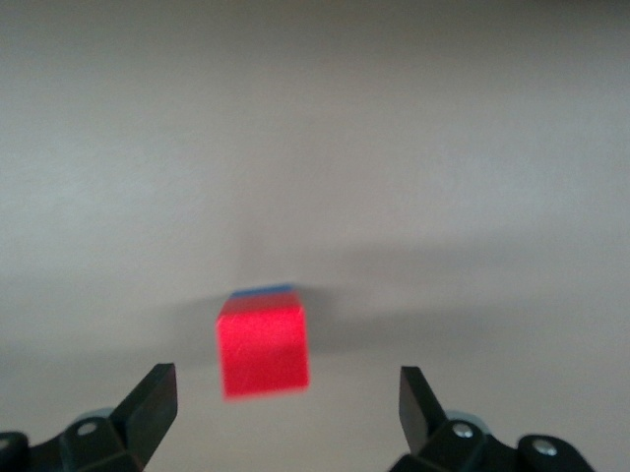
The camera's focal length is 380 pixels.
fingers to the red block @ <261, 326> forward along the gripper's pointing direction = 5.9 cm
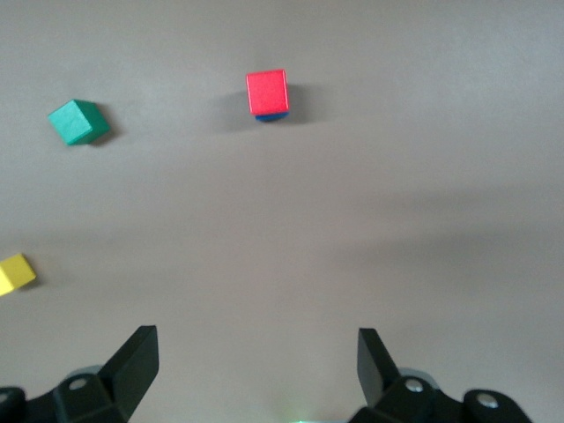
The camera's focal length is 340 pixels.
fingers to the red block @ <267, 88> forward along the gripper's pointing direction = 28.2 cm
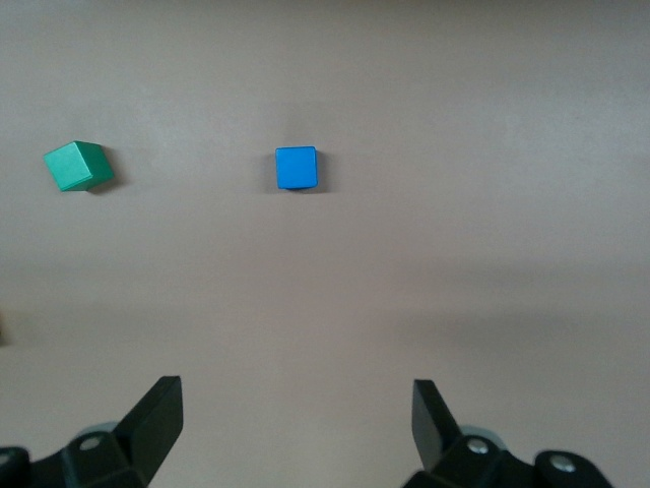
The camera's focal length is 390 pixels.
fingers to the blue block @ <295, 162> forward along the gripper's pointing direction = 32.1 cm
